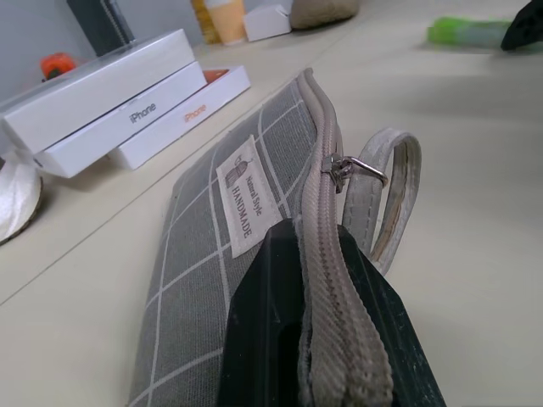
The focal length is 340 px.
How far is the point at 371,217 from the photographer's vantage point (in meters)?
0.10

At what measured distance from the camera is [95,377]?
0.14 meters

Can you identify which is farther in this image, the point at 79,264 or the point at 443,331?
the point at 79,264

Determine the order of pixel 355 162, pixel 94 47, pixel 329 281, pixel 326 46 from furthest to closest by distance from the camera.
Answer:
1. pixel 94 47
2. pixel 326 46
3. pixel 355 162
4. pixel 329 281

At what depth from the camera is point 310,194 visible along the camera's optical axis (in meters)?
0.08

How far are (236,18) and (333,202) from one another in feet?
1.95

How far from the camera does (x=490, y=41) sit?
0.932ft

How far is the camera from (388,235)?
13.5 cm

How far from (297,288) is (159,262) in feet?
0.40

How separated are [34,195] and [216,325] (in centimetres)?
25.5

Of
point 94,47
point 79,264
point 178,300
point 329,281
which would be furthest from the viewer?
point 94,47

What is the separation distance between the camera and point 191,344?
113mm

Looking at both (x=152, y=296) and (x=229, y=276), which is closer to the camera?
(x=229, y=276)

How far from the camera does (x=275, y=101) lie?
0.16 metres

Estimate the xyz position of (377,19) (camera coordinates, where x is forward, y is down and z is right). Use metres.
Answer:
(0.458, -0.258, 0.148)

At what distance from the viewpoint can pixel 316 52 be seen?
0.42 meters

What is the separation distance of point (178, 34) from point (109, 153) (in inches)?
5.40

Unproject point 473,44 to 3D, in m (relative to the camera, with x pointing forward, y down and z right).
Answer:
(0.295, -0.145, 0.180)

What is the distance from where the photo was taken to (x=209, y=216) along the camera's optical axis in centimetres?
14.8

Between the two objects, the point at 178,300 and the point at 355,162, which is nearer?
the point at 355,162

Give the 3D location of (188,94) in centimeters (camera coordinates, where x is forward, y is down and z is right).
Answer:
(34.1, -11.4, -8.5)

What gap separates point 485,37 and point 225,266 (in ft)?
1.03

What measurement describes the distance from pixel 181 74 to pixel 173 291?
0.857 ft
